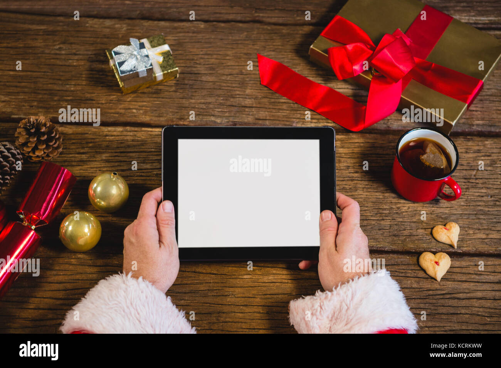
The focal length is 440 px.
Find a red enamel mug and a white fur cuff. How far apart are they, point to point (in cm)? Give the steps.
Red enamel mug: at (422, 184), depth ≈ 60.4 cm
White fur cuff: at (125, 309), depth ≈ 54.9 cm
Gap across the image ≈ 42.4 cm
Depth gap = 60.4 - 54.9 = 5.5 cm
Total distance = √(gap across the image² + depth gap²) = √(42.4² + 5.5²) = 42.8 cm
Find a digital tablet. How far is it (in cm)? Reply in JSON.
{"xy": [249, 191], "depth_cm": 60.0}
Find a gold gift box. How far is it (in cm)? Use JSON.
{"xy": [150, 76], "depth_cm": 68.5}
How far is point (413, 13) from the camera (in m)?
0.712
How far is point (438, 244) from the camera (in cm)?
63.6
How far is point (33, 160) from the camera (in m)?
0.659
